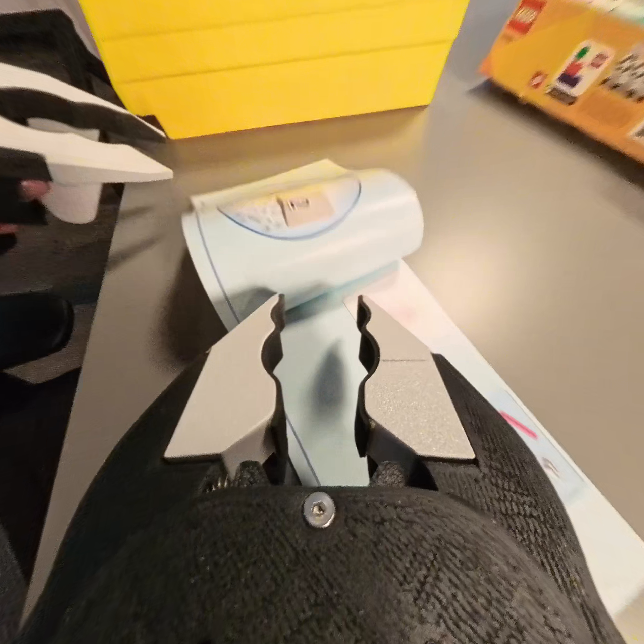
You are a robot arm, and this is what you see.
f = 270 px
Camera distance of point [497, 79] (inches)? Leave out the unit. 10.4
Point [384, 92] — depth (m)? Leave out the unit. 0.257
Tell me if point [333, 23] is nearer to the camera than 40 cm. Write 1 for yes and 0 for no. 1
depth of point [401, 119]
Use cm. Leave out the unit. 26.9
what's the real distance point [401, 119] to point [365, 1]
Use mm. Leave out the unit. 92
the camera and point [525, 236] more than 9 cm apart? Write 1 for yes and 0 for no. 1
